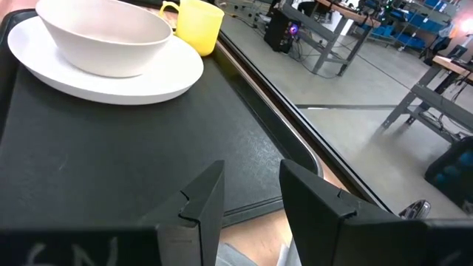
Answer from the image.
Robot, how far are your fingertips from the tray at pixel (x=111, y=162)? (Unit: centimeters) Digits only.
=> 19.1
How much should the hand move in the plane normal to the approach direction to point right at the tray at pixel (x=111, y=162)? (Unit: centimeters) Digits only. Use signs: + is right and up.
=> (-13.6, -5.7)
